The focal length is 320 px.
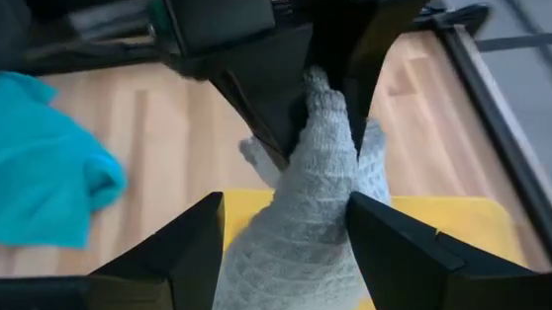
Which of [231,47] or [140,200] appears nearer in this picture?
[231,47]

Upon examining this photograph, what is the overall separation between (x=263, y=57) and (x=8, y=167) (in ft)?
1.279

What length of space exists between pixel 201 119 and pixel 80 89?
172 mm

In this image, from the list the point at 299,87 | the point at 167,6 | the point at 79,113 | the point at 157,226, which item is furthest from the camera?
the point at 79,113

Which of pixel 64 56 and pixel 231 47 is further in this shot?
pixel 64 56

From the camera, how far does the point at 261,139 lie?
10.9 centimetres

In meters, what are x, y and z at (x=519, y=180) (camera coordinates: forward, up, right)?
(0.354, -0.027, 0.262)

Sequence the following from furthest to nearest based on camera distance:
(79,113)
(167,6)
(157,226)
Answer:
(79,113), (157,226), (167,6)

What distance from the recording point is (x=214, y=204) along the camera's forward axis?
3.59 inches

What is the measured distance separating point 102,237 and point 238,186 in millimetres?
153

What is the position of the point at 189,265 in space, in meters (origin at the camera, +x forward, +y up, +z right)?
(0.066, -0.023, -0.018)

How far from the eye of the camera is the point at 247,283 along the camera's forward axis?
108 mm

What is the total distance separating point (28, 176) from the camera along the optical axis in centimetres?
33.4

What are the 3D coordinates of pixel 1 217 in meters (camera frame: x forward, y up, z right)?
(0.315, -0.064, -0.280)

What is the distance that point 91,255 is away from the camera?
323 mm

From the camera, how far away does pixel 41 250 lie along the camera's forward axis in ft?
1.063

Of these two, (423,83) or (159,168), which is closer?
(159,168)

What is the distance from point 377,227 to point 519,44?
1.918 m

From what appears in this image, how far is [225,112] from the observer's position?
0.399 metres

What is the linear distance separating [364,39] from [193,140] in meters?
0.317

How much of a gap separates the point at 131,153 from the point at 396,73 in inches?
13.69

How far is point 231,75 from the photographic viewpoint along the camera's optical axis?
0.081 metres

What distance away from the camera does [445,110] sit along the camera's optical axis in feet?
1.316
